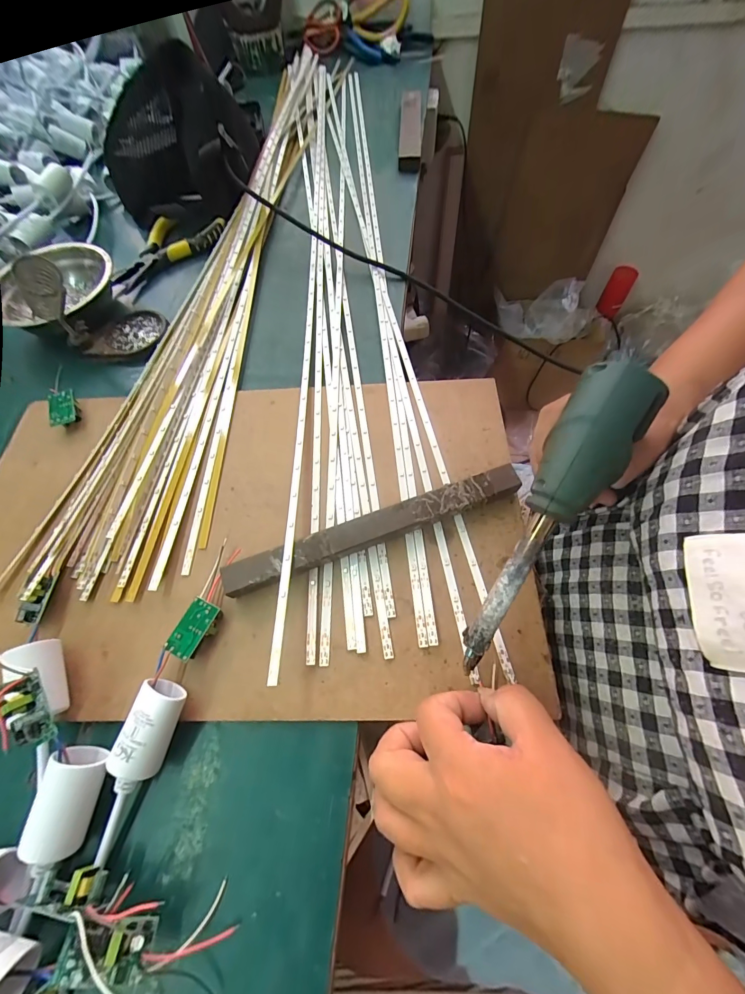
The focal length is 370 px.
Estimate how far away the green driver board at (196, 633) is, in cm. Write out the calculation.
Opposite edges: (211, 602), (175, 657)
Physical size ≈ 4.3 cm
Apparent size = √((211 - 175)² + (657 - 602)²) = 66 px
Distance = focal length × physical size / apparent size = 370 × 4.3 / 66 = 24.1 cm
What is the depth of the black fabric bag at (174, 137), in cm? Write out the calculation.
Opposite edges: (178, 39), (178, 217)
Physical size ≈ 21.2 cm
Apparent size = 217 - 39 = 178 px
Distance = focal length × physical size / apparent size = 370 × 21.2 / 178 = 44.1 cm
